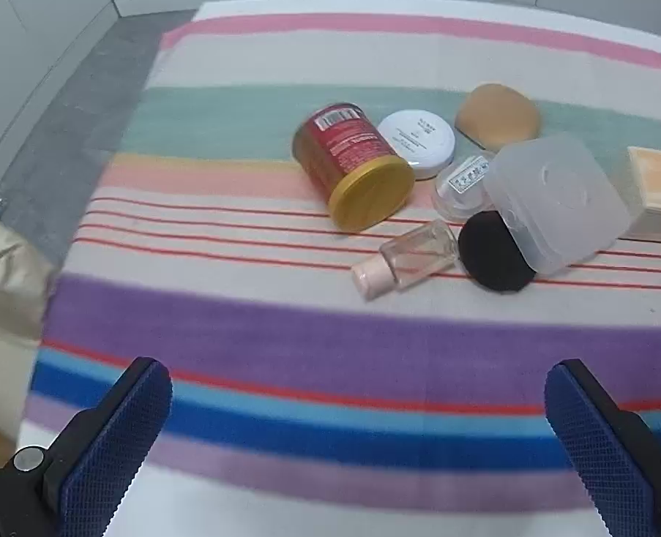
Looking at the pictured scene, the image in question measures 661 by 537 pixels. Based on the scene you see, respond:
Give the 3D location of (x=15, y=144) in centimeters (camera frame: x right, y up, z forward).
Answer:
(-92.4, 33.6, 103.4)

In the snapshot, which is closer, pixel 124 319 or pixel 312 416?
pixel 312 416

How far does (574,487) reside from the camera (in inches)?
8.02

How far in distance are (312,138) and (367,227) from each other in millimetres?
67

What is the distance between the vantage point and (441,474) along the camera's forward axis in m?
0.219

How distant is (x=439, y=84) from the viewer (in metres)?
0.343

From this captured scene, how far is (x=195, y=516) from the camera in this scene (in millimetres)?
221

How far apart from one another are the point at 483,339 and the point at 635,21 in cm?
122.3

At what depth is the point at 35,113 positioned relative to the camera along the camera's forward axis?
3.549ft

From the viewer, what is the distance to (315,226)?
294mm

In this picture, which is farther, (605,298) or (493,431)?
(605,298)

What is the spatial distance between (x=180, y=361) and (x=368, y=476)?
13.0cm

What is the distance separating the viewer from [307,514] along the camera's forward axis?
0.218 metres

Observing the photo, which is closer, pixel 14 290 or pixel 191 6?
pixel 14 290

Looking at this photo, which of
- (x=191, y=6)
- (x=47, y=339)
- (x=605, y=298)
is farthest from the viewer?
(x=191, y=6)

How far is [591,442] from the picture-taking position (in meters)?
0.081

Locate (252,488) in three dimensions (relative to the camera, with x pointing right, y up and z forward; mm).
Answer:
(-44, -122, 226)

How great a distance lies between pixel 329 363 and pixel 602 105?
313 mm

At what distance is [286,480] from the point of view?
22.7 cm

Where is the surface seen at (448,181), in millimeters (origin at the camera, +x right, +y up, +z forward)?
(77, 57, 284)

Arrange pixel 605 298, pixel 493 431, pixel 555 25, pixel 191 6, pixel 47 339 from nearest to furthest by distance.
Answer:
pixel 493 431 < pixel 605 298 < pixel 47 339 < pixel 555 25 < pixel 191 6

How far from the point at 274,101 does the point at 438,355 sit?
24.0cm

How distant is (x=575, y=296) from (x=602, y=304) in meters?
0.019
